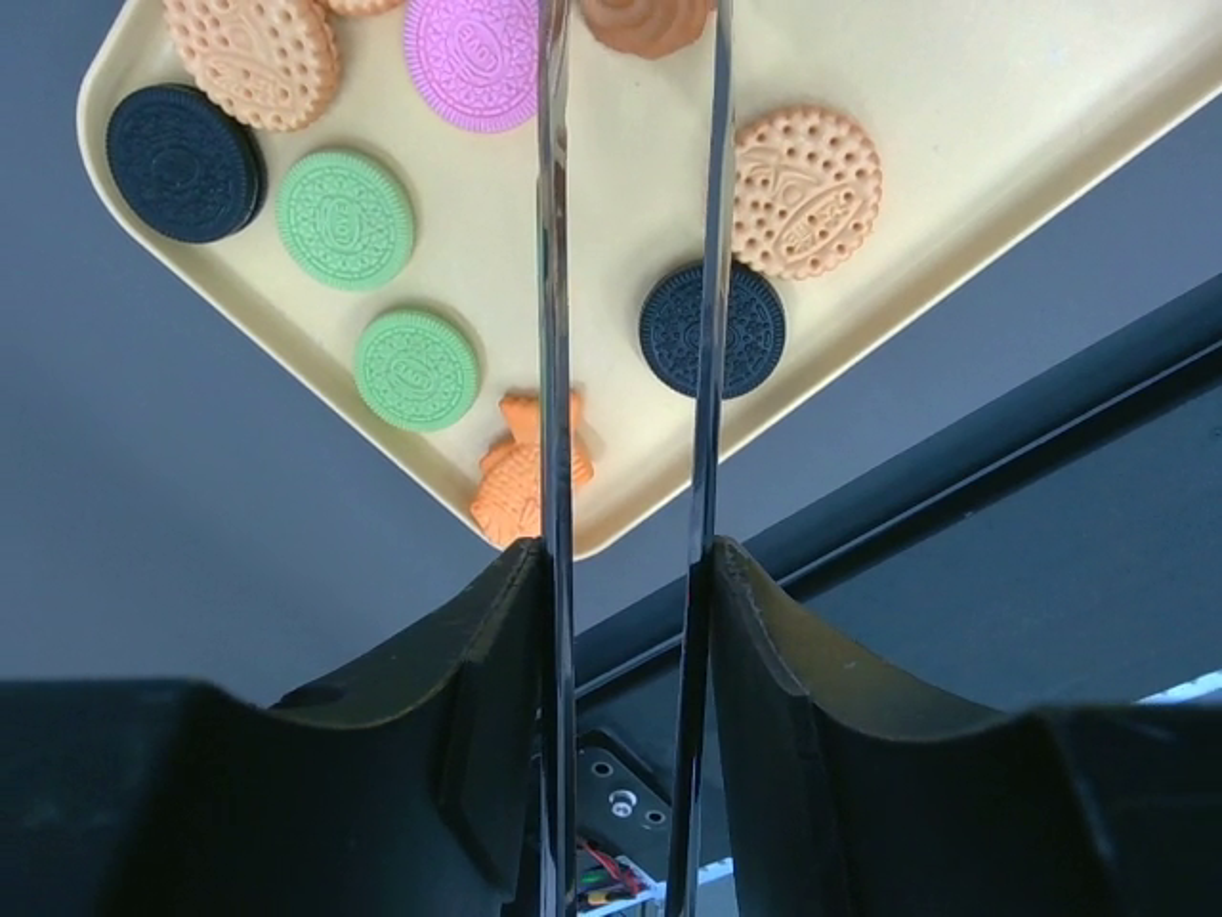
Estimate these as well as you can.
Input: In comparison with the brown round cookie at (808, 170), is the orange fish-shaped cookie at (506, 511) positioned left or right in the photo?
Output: Left.
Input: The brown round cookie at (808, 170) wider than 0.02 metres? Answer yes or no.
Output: Yes.
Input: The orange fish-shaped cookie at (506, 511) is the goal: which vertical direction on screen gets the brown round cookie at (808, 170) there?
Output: Down.
